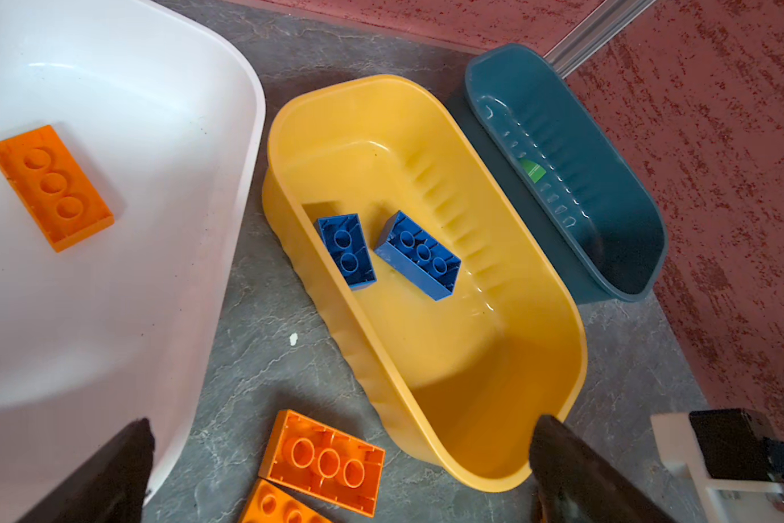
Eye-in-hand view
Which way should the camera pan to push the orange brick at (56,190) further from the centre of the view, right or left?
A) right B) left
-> A)
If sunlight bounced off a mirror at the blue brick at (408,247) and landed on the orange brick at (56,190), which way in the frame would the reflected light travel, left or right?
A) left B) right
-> A)
